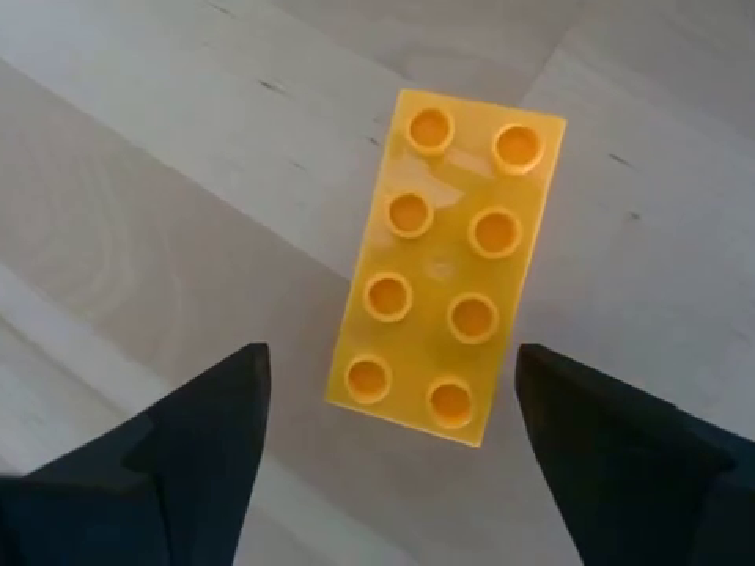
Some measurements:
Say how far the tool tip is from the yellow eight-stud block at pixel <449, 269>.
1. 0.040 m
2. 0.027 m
2
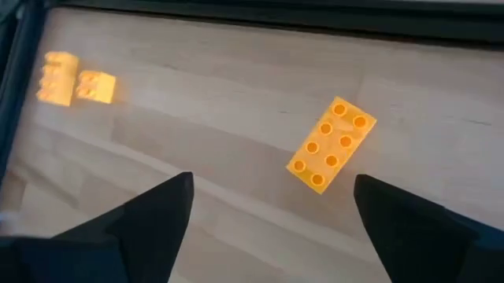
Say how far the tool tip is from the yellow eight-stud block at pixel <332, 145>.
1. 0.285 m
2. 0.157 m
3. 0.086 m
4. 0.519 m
3
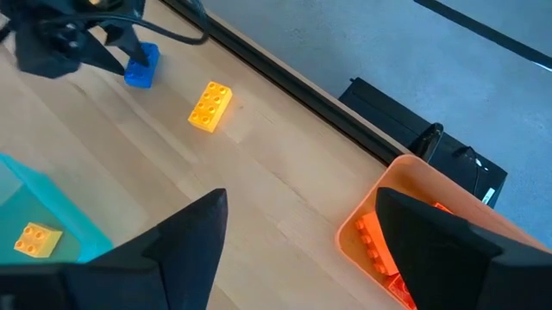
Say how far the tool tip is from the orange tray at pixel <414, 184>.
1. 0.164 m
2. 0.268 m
2
